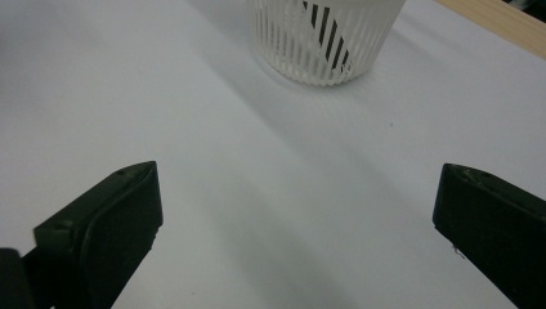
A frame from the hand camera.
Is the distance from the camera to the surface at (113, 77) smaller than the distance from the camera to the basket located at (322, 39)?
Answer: no
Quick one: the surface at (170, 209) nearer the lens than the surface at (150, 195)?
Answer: no
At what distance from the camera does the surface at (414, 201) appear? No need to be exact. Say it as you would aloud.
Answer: twenty centimetres
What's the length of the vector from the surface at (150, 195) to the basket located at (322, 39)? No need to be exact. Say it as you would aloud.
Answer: seventeen centimetres
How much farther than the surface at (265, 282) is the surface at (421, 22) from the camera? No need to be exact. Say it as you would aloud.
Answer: eleven centimetres
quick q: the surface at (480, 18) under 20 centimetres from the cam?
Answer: no
